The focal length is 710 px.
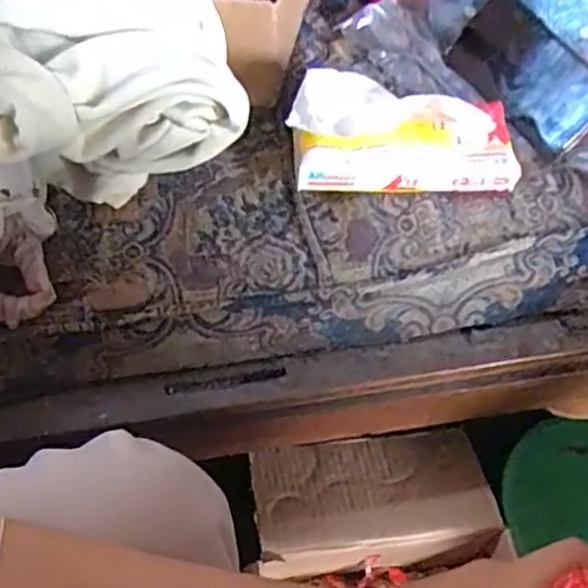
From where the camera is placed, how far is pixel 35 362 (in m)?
0.528

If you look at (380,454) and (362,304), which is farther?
(380,454)

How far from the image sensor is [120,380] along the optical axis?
0.544 metres

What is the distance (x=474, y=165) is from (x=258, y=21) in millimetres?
214

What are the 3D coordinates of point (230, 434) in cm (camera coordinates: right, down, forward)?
(-5.3, 11.8, 57.6)

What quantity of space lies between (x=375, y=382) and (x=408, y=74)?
0.320 meters

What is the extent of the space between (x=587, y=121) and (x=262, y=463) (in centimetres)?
42.4

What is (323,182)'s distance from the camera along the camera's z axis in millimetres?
597

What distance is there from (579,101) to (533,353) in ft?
0.735

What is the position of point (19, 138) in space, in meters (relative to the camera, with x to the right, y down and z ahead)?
(-0.189, -0.106, 0.481)

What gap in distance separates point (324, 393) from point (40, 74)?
0.320 m

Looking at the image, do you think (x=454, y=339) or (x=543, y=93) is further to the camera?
(x=543, y=93)

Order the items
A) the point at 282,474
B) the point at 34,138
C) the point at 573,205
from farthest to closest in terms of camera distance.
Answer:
the point at 282,474, the point at 573,205, the point at 34,138

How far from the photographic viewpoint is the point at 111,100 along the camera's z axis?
1.701ft

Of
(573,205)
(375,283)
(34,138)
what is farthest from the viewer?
(573,205)

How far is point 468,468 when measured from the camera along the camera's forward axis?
0.713m

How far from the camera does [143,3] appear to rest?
0.539 meters

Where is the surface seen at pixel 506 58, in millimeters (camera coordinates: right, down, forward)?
(207, -230, 759)

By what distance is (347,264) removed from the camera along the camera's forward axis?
1.867 feet

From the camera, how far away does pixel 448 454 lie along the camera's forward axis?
0.729m

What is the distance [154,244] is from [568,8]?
0.423 metres

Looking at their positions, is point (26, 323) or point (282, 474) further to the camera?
point (282, 474)

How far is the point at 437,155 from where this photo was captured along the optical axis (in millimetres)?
595
